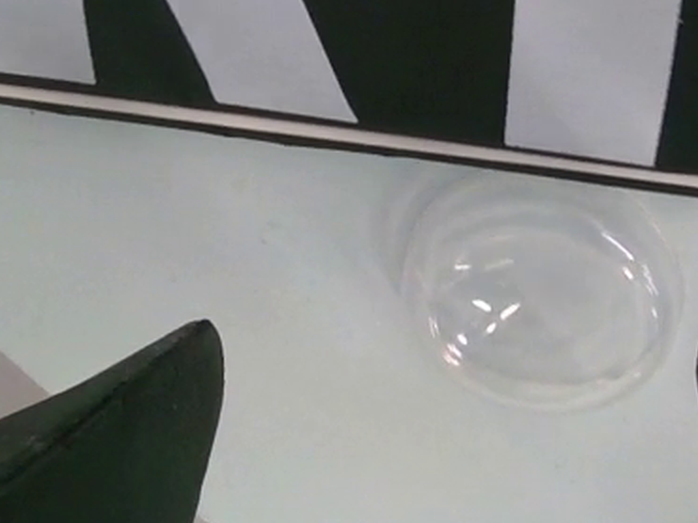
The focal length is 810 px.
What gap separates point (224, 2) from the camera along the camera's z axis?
15.8 centimetres

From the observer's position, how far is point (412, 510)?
0.252 metres

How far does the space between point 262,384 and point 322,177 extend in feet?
0.251

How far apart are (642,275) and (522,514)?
95 mm

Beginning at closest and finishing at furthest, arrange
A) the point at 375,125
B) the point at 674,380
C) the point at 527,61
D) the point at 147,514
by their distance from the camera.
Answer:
the point at 147,514, the point at 527,61, the point at 375,125, the point at 674,380

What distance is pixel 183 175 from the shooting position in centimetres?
20.6

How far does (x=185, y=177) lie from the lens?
0.677ft

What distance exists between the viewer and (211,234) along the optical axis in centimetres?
21.4

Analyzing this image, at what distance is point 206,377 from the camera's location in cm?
14.5

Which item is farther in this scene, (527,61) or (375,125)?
(375,125)

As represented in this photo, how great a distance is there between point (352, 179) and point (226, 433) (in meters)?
0.108

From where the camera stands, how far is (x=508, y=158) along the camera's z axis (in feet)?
0.508

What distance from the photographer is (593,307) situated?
0.608ft

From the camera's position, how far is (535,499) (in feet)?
0.759

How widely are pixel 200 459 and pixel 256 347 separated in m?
0.091

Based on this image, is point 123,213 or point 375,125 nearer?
point 375,125

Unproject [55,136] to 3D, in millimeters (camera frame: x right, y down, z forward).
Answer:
(-72, -31, 213)

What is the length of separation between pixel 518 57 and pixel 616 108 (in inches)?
0.77

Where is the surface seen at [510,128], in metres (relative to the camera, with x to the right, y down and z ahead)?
(0.031, -0.025, 0.149)

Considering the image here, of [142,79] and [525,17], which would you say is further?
[142,79]

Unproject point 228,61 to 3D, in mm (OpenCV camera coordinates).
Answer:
(-23, -40, 165)

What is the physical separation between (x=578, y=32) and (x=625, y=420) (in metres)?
0.111

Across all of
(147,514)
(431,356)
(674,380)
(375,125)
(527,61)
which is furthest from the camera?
(431,356)
